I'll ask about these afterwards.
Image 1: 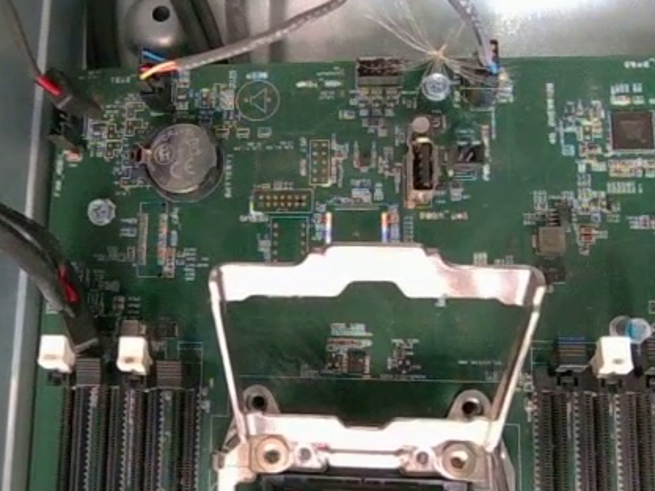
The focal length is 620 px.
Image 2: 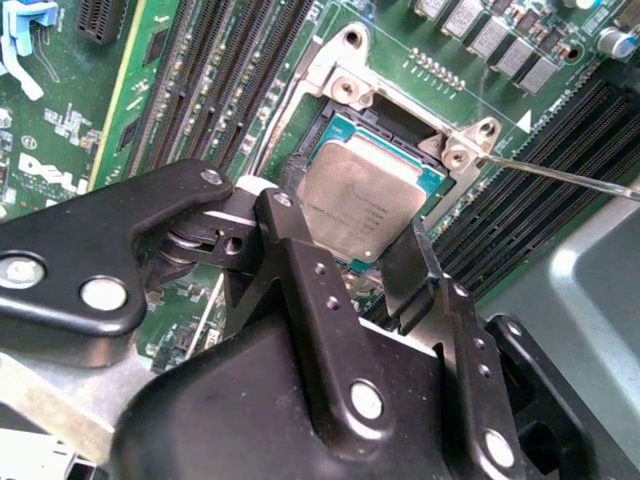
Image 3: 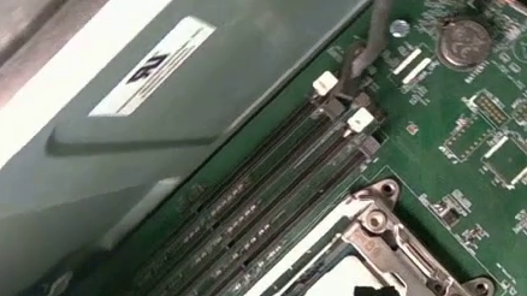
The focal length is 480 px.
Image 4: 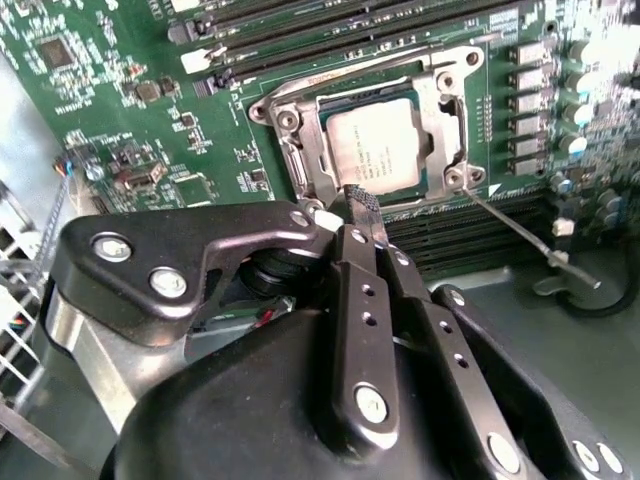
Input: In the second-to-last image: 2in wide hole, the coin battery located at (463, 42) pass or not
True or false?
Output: true
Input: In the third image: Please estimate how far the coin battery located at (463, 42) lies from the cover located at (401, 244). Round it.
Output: 3in
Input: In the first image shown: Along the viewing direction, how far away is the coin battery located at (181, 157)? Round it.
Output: 7in
